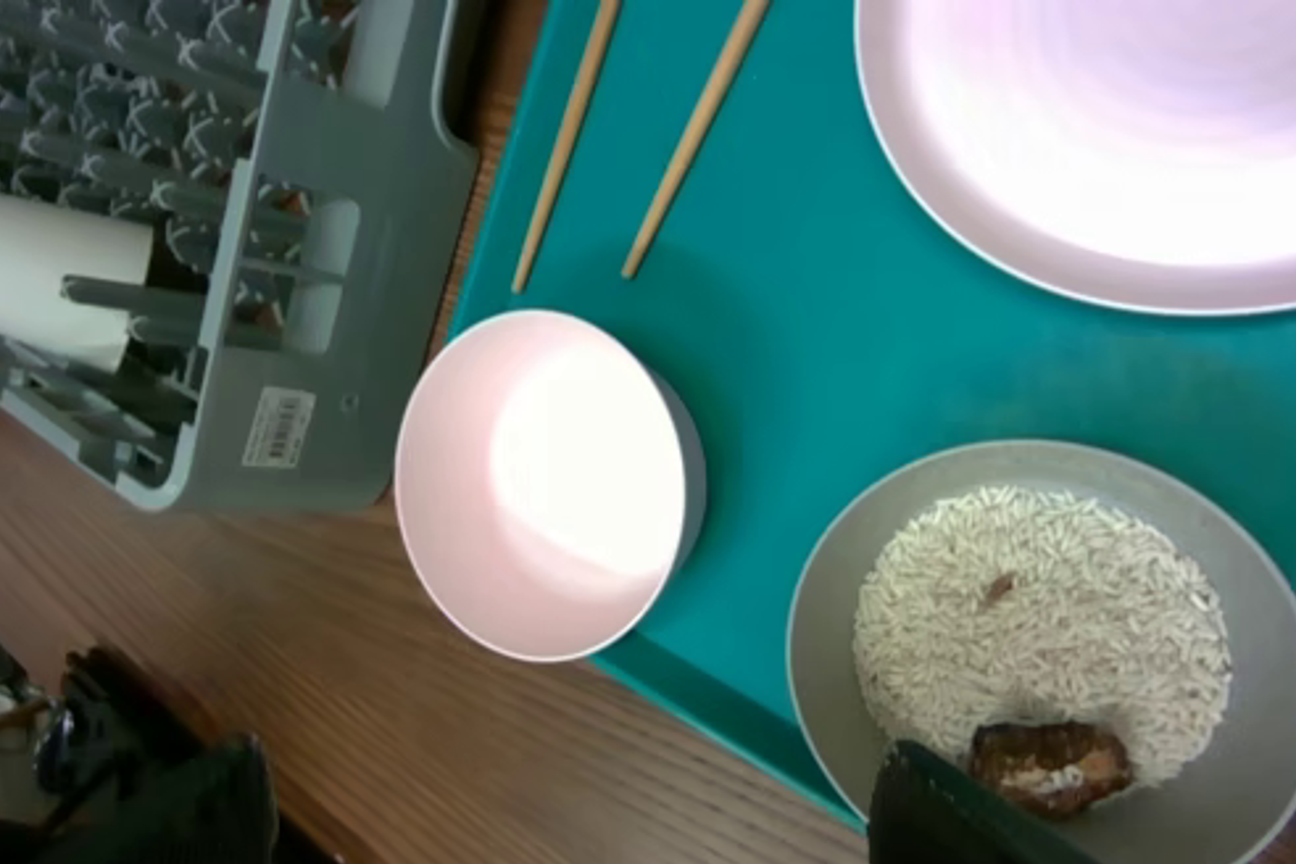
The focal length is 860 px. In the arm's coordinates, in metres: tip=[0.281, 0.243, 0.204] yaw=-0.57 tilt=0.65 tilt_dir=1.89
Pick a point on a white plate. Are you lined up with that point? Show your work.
White plate: pixel (1157, 146)
Spot straight below the gripper: (891, 561)
Gap right in the picture ~ 0.066 m
Gap up in the picture ~ 0.119 m
Picture right, in the arm's axes = (cos(yaw), sin(yaw)) = (cos(-0.57), sin(-0.57)) = (0.842, -0.540)
Picture up, in the arm's axes = (-sin(yaw), cos(yaw)) = (0.540, 0.842)
Move = gap right * picture right + gap up * picture up = 0.066 * (0.842, -0.540) + 0.119 * (0.540, 0.842) = (0.120, 0.065) m
Goal = tip + move = (0.281, 0.243) + (0.120, 0.065) = (0.401, 0.308) m
Distance to move = sqrt(0.120**2 + 0.065**2) = 0.136 m
Lined up (within 0.02 m)? 0.136 >= 0.02, so no
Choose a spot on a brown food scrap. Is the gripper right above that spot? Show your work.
Brown food scrap: pixel (1057, 765)
Spot straight below the gripper: (891, 561)
Gap right in the picture ~ 0.047 m
Gap up in the picture ~ -0.049 m
Picture right, in the arm's axes = (cos(yaw), sin(yaw)) = (cos(-0.57), sin(-0.57)) = (0.842, -0.540)
Picture up, in the arm's axes = (-sin(yaw), cos(yaw)) = (0.540, 0.842)
Move = gap right * picture right + gap up * picture up = 0.047 * (0.842, -0.540) + (-0.049) * (0.540, 0.842) = (0.013, -0.067) m
Goal = tip + move = (0.281, 0.243) + (0.013, -0.067) = (0.294, 0.176) m
Distance to move = sqrt(0.013**2 + (-0.067)**2) = 0.068 m
Lined up (within 0.02 m)? 0.068 >= 0.02, so no
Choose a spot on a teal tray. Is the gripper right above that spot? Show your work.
Teal tray: pixel (852, 351)
Spot straight below the gripper: (891, 561)
Gap right in the picture ~ -0.016 m
Gap up in the picture ~ 0.067 m
Picture right, in the arm's axes = (cos(yaw), sin(yaw)) = (cos(-0.57), sin(-0.57)) = (0.842, -0.540)
Picture up, in the arm's axes = (-sin(yaw), cos(yaw)) = (0.540, 0.842)
Move = gap right * picture right + gap up * picture up = -0.016 * (0.842, -0.540) + 0.067 * (0.540, 0.842) = (0.023, 0.065) m
Goal = tip + move = (0.281, 0.243) + (0.023, 0.065) = (0.304, 0.308) m
Distance to move = sqrt(0.023**2 + 0.065**2) = 0.069 m
Lined up (within 0.02 m)? 0.069 >= 0.02, so no
